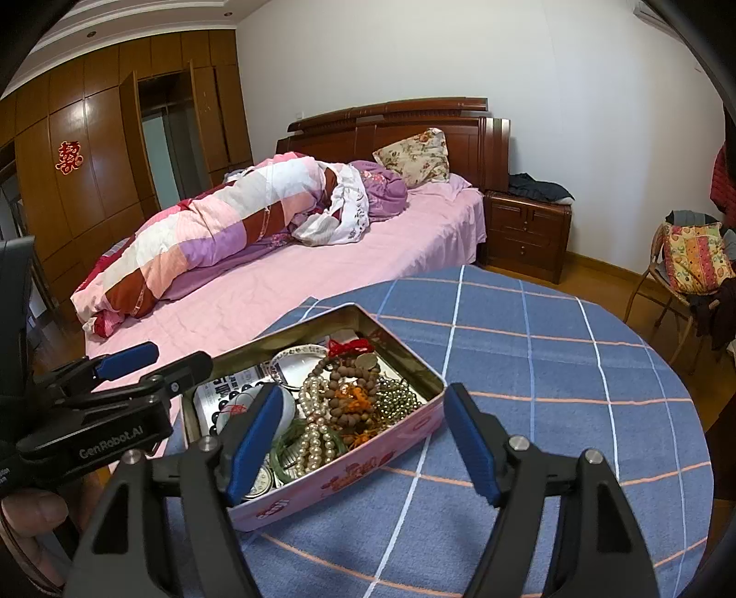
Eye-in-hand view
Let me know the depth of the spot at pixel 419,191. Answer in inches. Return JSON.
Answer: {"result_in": 56.9}
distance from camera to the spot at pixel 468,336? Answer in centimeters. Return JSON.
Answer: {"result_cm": 29.6}
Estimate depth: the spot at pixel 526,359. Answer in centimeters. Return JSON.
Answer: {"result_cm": 25.7}
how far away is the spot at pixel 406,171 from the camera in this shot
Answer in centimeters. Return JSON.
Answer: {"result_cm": 146.9}
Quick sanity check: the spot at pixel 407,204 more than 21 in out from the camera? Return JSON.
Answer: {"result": true}
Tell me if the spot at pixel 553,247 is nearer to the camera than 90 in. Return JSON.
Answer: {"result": true}
